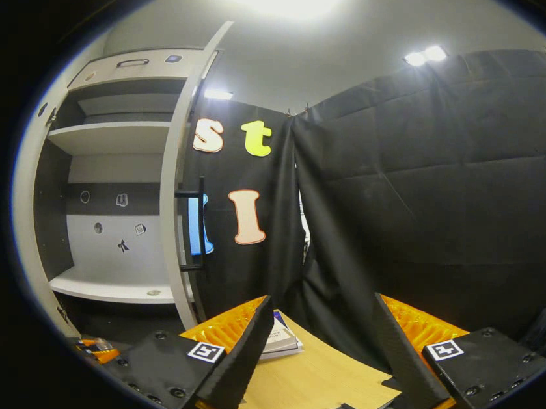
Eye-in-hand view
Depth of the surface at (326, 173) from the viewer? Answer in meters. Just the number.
0.989
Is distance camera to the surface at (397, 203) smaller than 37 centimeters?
Nope.
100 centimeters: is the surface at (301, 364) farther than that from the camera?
Nope.
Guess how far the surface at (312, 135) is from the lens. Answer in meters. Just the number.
1.108
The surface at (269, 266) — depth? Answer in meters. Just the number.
1.096
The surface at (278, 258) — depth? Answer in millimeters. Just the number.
1116
